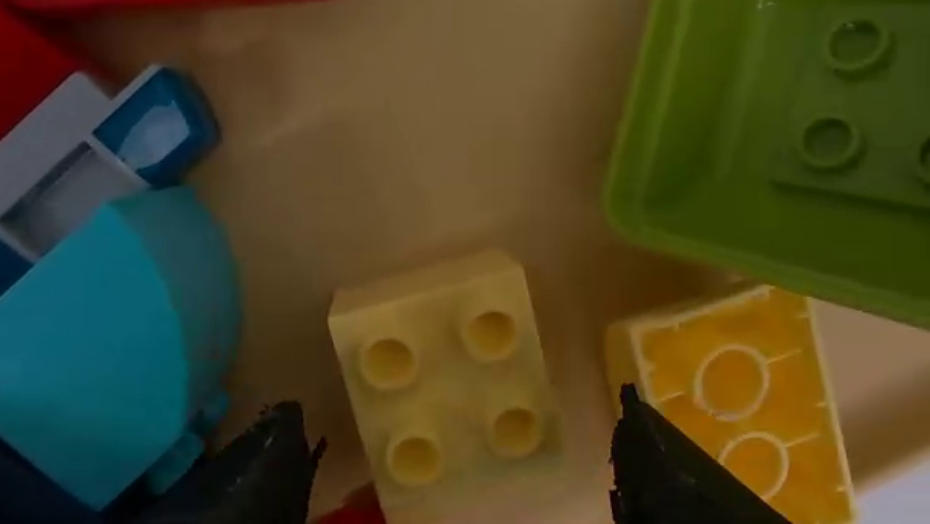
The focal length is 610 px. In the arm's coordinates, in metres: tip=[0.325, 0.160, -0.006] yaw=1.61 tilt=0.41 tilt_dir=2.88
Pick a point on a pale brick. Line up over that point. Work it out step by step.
Pale brick: at (453, 399)
Where the gripper would land: (454, 424)
Gap right in the image ≈ 0.000 m
Gap up in the image ≈ 0.004 m
Image right, in the arm's axes = (cos(yaw), sin(yaw)) = (cos(1.61), sin(1.61)) = (-0.039, 0.999)
Image up, in the arm's axes = (-sin(yaw), cos(yaw)) = (-0.999, -0.039)
Move = gap right · image right + gap up · image up = 0.000 · (-0.039, 0.999) + 0.004 · (-0.999, -0.039) = (-0.004, 0.000) m
Goal = tip + move = (0.325, 0.160) + (-0.004, 0.000) = (0.321, 0.160) m
Distance to move = √((-0.004)² + 0.000²) = 0.004 m
Lined up before moving (within 0.02 m)? 0.004 < 0.02, so yes
